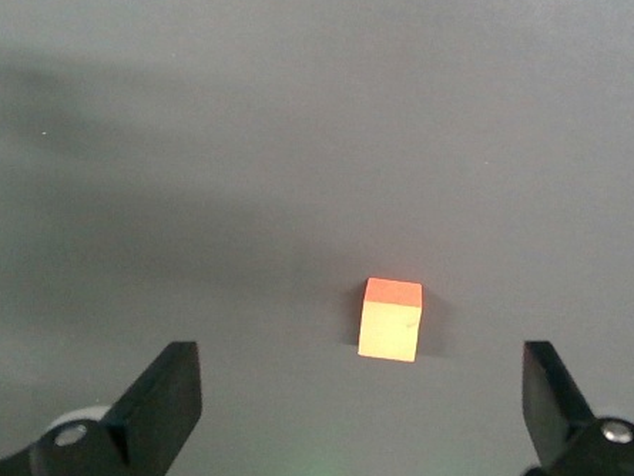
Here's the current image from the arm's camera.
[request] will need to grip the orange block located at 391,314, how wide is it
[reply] 5.9 centimetres.
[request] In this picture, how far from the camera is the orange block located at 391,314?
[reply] 57.4 centimetres.
